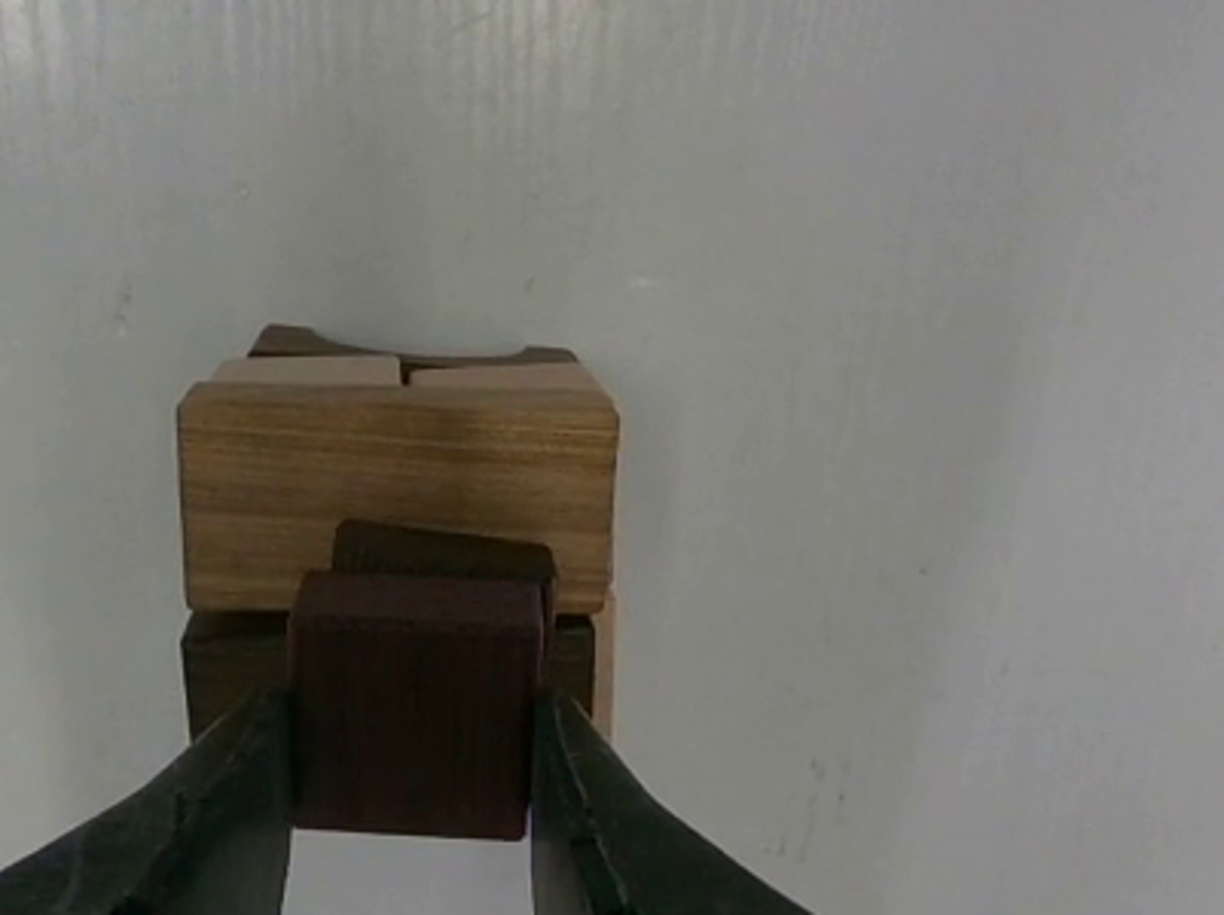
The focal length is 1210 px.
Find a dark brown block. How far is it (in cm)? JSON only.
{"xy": [416, 703], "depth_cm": 15.2}
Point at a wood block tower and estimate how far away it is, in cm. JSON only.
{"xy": [401, 468], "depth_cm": 16.4}
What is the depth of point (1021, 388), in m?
0.240
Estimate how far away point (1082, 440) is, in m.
0.244
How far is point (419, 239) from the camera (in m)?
0.225
